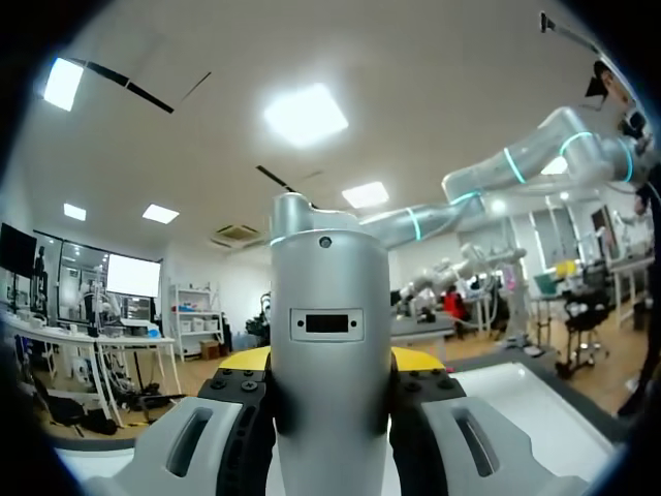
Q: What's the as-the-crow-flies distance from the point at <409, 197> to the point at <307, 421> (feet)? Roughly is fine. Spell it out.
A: Thirteen feet
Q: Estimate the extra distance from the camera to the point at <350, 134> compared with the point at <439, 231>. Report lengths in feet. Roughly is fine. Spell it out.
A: Five feet
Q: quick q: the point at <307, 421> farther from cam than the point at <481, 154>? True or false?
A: False
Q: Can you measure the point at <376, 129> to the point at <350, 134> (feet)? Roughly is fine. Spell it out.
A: One foot
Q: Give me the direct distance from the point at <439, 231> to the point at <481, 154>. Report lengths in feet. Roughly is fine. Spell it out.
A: Nine feet
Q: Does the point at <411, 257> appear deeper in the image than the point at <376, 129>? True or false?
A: True
